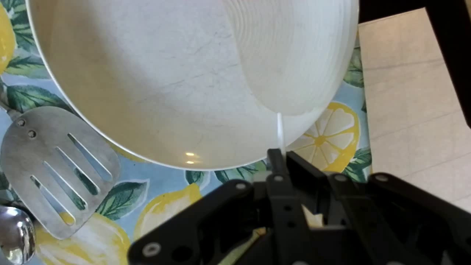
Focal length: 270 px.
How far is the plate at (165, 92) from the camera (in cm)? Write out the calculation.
Real size ≈ 20.0 cm
Edge pixels: (57, 85), (339, 85)
Apparent size = 339 - 57 = 282 px
Depth = focal length * real size / apparent size = 270 * 20.0 / 282 = 19.1 cm
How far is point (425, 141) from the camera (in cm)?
120.6
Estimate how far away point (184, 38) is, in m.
0.21
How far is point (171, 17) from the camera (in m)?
0.20
